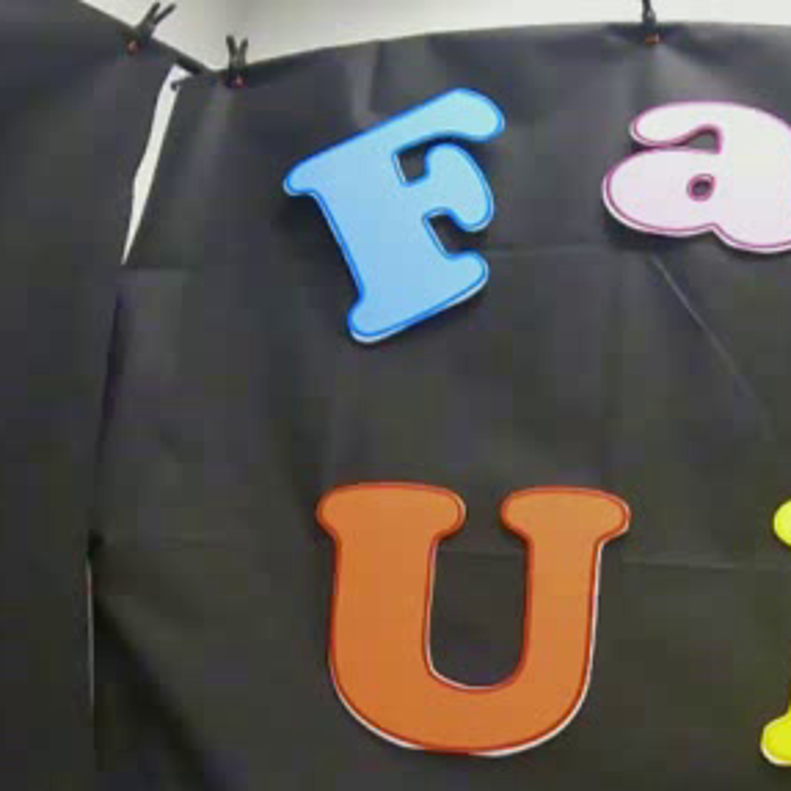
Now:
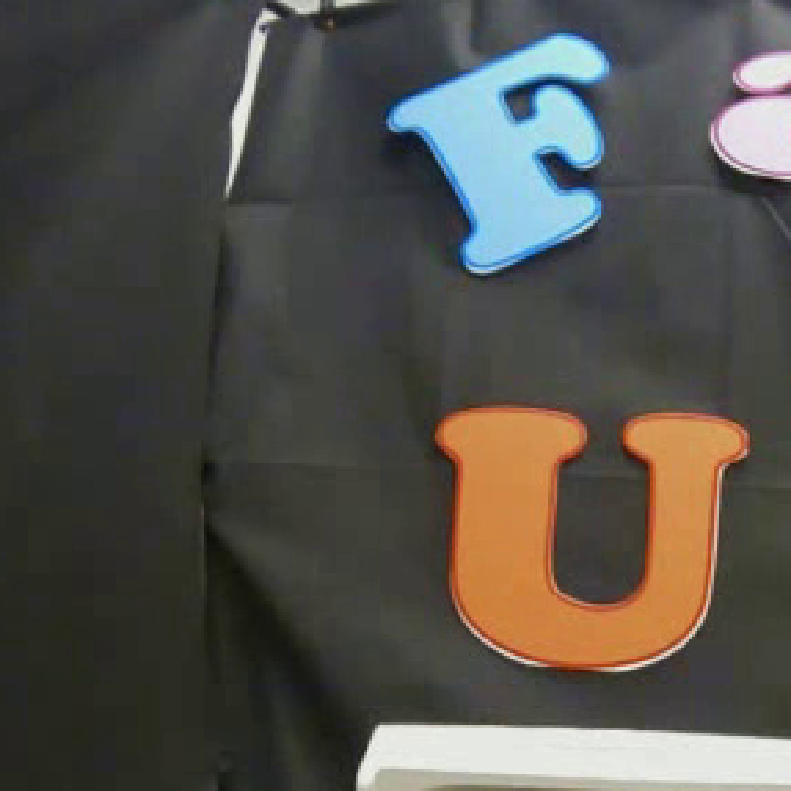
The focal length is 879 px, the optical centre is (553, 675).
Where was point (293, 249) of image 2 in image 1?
[187, 316]
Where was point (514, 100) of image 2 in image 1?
[407, 160]
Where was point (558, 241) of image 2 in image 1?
[443, 307]
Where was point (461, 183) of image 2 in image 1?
[351, 248]
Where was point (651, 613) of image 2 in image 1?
[530, 695]
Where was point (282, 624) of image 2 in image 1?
[168, 699]
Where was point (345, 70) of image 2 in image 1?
[249, 130]
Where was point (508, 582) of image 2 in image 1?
[387, 663]
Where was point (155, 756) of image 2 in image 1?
out of view
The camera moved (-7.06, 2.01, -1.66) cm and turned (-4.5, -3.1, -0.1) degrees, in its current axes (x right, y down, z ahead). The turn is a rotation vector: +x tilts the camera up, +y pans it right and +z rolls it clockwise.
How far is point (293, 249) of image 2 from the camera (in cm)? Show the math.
Same point in image 1: (187, 316)
Lens distortion: too large to triangulate
Depth ≈ 87.2 cm
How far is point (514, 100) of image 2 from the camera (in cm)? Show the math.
Same point in image 1: (407, 160)
Lens distortion: too large to triangulate
Depth ≈ 81.7 cm
